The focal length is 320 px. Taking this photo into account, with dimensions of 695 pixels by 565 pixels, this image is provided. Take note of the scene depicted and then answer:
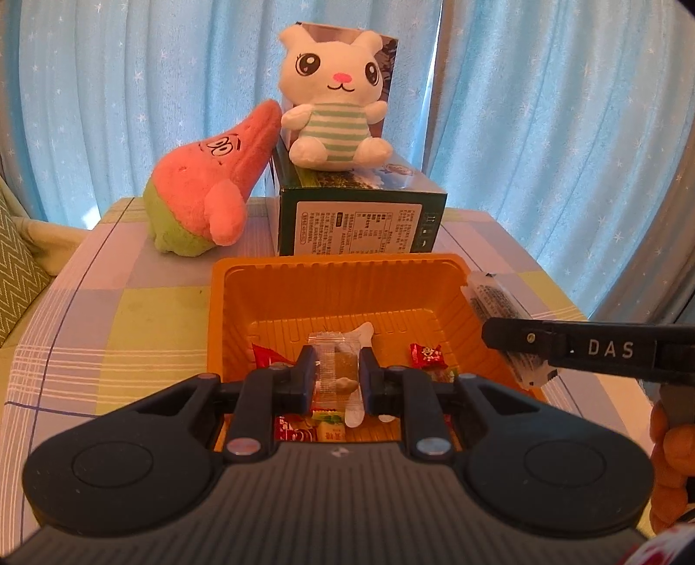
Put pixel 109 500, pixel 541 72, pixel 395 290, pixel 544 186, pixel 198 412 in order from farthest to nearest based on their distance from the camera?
1. pixel 544 186
2. pixel 541 72
3. pixel 395 290
4. pixel 198 412
5. pixel 109 500

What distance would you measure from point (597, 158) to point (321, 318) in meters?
0.813

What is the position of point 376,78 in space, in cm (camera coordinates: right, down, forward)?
(4.3, -22.4, 32.2)

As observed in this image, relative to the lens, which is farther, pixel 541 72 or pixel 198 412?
pixel 541 72

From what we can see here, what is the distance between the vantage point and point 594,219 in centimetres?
69.5

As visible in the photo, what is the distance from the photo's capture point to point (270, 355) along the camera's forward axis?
0.268 m

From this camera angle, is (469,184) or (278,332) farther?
(469,184)

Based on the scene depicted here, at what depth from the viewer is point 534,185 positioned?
26.55 inches

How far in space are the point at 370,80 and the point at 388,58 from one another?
0.100 meters

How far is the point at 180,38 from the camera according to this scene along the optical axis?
0.476 metres

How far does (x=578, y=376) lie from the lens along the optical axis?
12.85 inches

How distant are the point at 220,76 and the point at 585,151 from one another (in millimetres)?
852

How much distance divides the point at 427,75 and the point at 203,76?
1.492 ft

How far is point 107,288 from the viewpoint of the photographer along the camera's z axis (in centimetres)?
33.2

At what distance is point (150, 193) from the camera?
0.361m

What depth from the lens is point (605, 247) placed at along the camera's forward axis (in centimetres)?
71.0

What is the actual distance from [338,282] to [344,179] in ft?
0.383

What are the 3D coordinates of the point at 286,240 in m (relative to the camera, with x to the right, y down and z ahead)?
(-0.060, -0.038, 0.358)

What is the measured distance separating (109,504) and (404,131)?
0.641 metres

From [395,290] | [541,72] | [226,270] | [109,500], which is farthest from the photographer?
[541,72]

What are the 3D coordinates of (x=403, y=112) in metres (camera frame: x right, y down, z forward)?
(0.119, -0.301, 0.544)

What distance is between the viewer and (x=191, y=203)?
0.354 metres
